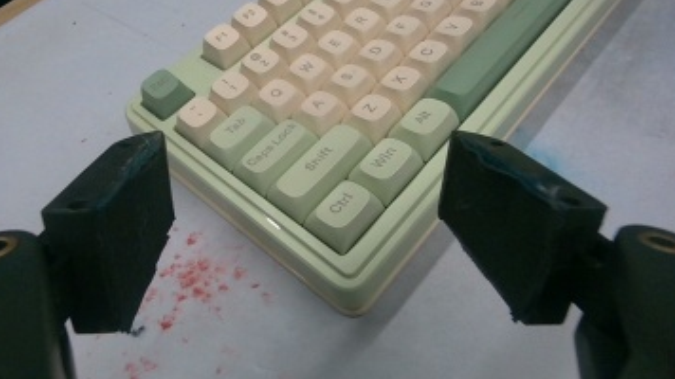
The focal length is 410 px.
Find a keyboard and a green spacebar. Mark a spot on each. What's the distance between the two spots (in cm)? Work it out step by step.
Keyboard: at (380, 54), depth ~ 17.4 cm
Green spacebar: at (476, 71), depth ~ 15.9 cm
Offset across the image ~ 3.6 cm
Depth offset = 17.4 - 15.9 = 1.5 cm
Total distance = sqrt(offset across the image**2 + depth offset**2) = sqrt(3.6**2 + 1.5**2) = 3.9 cm
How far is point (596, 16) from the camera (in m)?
0.181
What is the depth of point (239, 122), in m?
0.166
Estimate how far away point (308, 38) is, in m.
0.187
